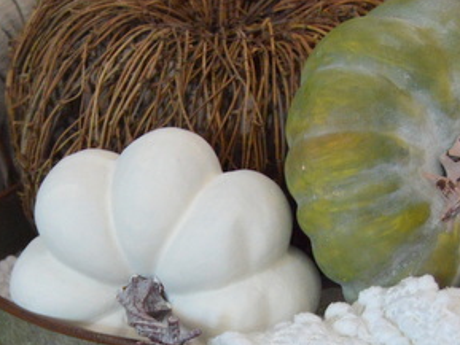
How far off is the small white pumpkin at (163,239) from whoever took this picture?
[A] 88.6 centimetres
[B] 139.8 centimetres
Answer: [A] 88.6 centimetres
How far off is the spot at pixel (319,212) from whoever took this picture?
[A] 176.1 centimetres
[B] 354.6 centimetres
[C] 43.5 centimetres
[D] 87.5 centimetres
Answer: [D] 87.5 centimetres
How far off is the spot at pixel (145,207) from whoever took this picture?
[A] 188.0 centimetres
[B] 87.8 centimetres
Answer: [B] 87.8 centimetres
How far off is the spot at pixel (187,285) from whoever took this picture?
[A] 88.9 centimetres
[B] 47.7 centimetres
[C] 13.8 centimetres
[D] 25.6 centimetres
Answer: [A] 88.9 centimetres
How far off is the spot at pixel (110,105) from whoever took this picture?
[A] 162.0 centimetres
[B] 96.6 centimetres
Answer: [B] 96.6 centimetres
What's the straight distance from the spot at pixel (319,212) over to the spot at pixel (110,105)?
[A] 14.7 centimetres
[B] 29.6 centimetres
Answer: [A] 14.7 centimetres
